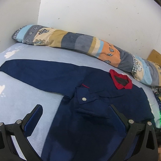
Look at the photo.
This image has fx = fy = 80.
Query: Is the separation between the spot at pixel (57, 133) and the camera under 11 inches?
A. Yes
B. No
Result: A
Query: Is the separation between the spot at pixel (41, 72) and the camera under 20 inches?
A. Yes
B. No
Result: A
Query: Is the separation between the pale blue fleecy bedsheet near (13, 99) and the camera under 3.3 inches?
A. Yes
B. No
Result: B
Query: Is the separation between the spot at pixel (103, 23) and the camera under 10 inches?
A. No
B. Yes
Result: A
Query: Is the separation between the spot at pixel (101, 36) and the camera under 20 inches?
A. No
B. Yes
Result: A
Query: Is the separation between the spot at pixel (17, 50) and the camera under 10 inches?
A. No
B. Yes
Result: A
